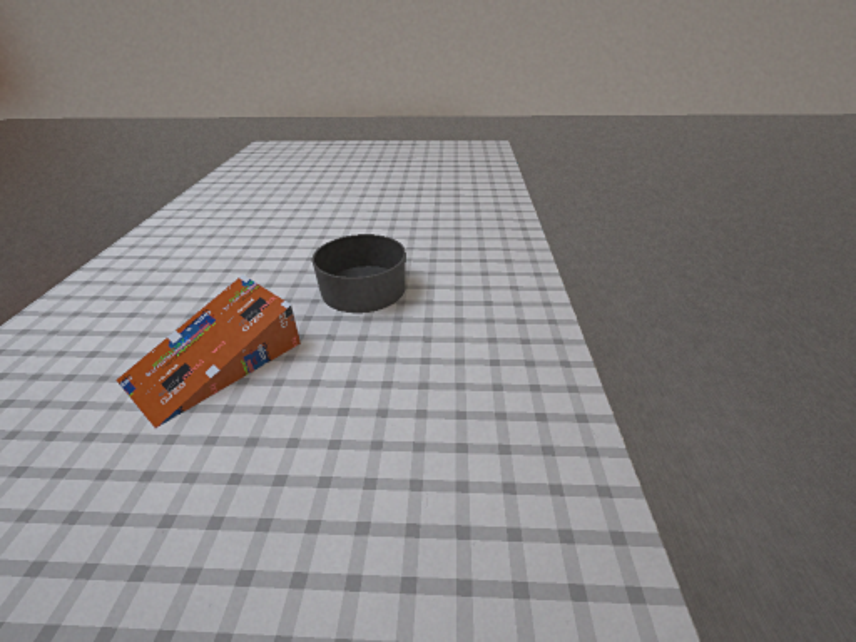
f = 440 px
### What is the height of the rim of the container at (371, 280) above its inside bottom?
Approximately 2 inches.

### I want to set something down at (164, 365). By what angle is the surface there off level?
Approximately 19°.

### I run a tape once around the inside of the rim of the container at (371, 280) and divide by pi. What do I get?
Approximately 5 inches.

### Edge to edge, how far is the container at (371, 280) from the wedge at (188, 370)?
Approximately 3 inches.

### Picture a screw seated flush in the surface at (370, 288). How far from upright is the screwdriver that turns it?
Approximately 87°.

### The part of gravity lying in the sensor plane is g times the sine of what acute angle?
Approximately 53°.

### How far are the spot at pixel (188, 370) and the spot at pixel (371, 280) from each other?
Approximately 9 inches.

